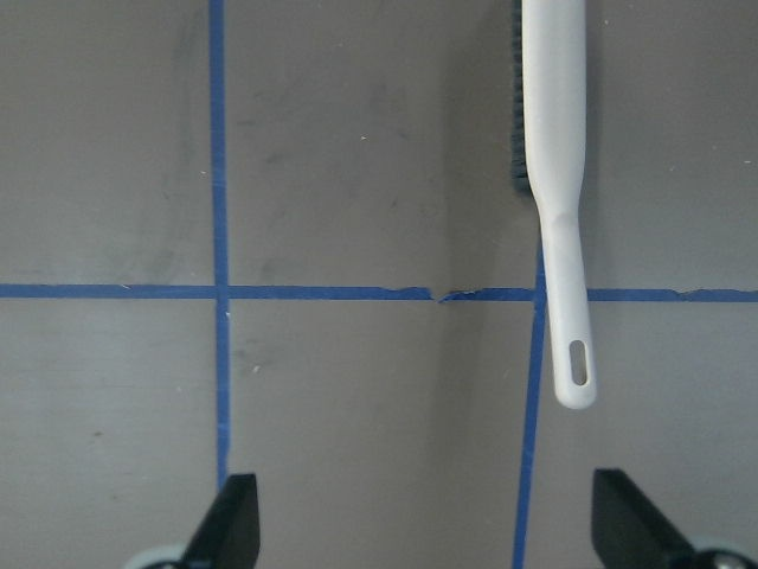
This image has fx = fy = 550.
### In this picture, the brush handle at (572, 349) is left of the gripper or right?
Right

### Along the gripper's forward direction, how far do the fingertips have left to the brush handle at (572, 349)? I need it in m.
0.202 m

